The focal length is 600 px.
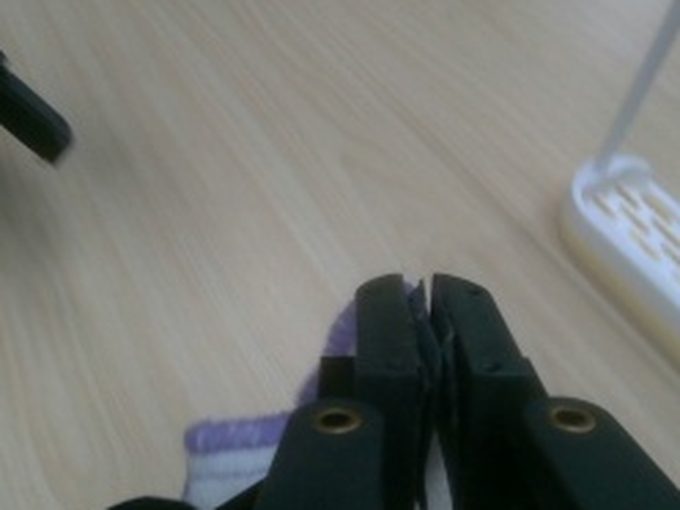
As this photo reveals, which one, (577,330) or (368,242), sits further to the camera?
(368,242)

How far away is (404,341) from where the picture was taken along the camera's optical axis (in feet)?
0.27

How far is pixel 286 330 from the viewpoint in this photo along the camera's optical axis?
0.901 ft

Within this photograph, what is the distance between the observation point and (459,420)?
3.05 inches

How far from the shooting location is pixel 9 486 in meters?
0.23

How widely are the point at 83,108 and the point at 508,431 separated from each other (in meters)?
0.35

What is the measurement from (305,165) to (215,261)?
8.2 cm

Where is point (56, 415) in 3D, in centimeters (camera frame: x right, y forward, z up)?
(-11.6, 24.4, -6.6)

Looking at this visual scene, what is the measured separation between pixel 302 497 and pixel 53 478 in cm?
21.3

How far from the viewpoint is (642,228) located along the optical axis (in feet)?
1.02

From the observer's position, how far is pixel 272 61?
1.309 feet

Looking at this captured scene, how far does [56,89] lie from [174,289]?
0.17 m

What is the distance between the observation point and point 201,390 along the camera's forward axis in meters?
0.25

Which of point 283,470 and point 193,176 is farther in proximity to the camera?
point 193,176

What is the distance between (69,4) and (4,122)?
19.1cm

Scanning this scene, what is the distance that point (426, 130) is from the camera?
1.206 ft

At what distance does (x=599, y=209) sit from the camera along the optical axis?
0.32 meters

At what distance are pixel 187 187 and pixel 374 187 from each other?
0.333 feet

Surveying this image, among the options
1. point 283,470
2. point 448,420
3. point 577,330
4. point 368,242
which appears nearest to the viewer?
point 283,470

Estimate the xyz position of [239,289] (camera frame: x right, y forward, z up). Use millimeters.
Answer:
(-48, 287, -17)

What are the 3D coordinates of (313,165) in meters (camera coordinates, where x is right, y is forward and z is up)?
(-0.014, 0.342, 0.050)

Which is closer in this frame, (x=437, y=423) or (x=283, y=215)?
(x=437, y=423)

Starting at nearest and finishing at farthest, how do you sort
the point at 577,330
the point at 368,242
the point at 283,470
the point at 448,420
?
the point at 283,470
the point at 448,420
the point at 577,330
the point at 368,242
